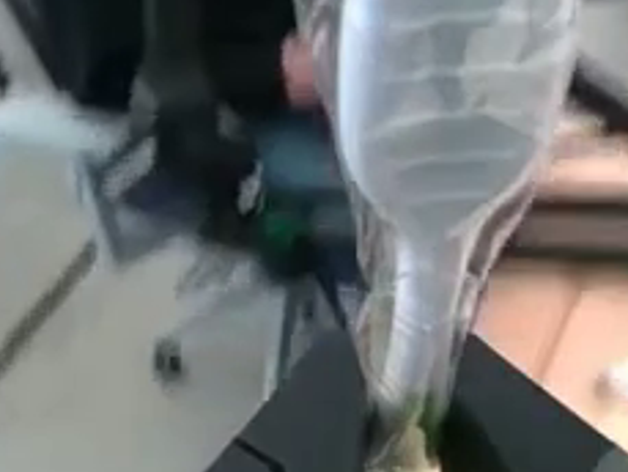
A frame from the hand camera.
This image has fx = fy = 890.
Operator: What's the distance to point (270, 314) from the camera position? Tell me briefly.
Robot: From the lens, point (270, 314) is about 189.2 cm away.
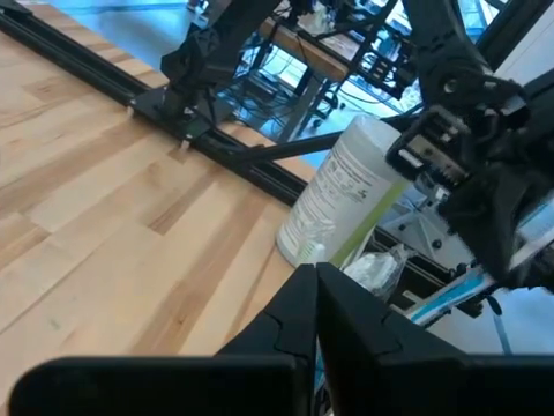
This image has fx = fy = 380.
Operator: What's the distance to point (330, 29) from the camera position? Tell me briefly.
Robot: From the lens, point (330, 29) is about 188.9 cm away.
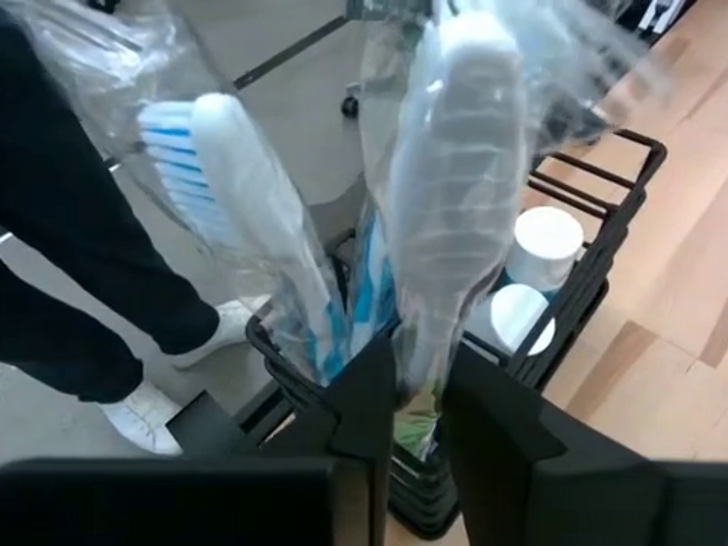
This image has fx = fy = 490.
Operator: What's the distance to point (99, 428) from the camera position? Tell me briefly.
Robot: From the lens, point (99, 428) is about 110.1 cm away.
